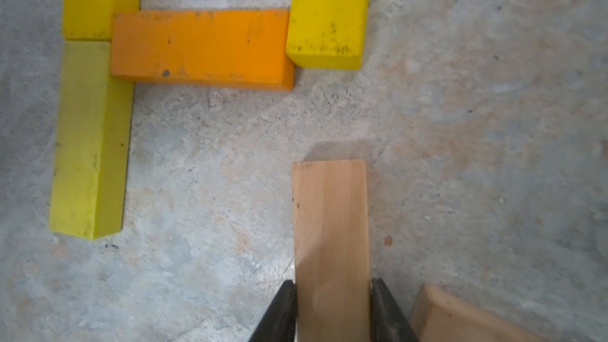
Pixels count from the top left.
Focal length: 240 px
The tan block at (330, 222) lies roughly 2.6 cm from the fingertips.
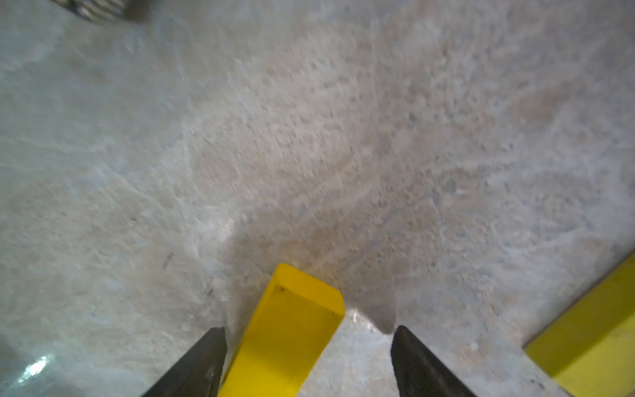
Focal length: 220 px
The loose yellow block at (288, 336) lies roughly 1.7 cm from the fingertips.
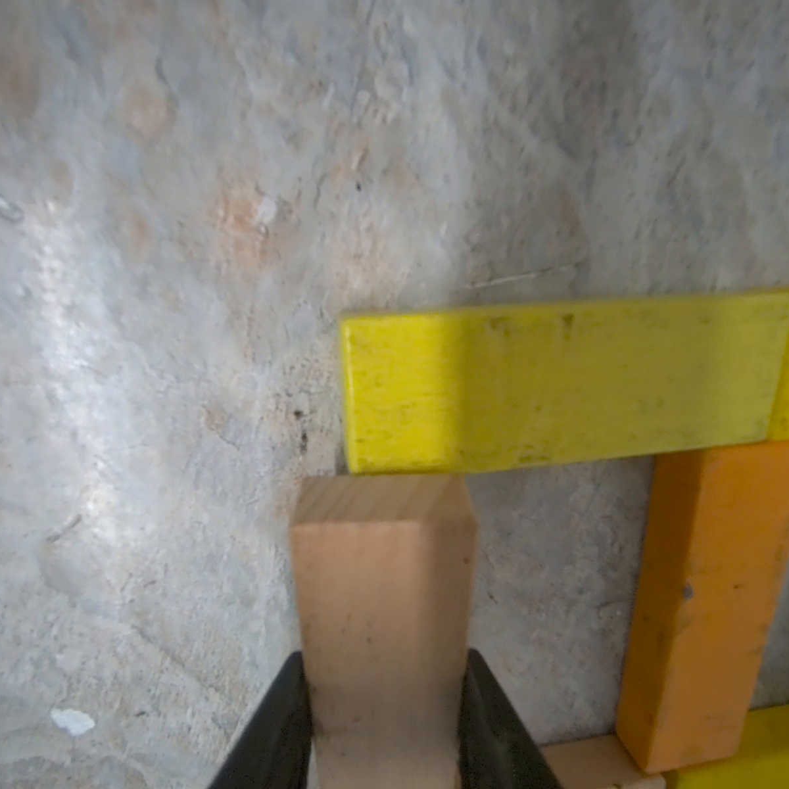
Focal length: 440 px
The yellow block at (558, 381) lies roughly 6.7 cm from the fingertips.
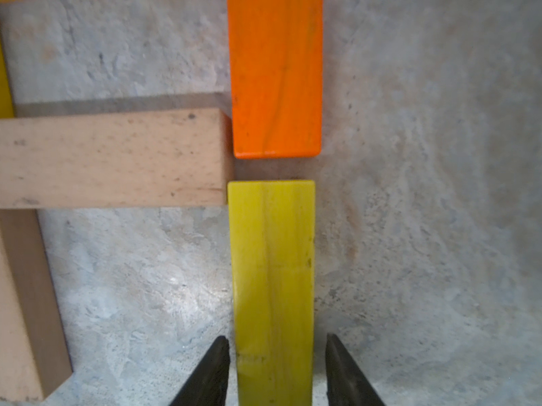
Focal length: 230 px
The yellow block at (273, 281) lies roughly 3.3 cm from the fingertips.
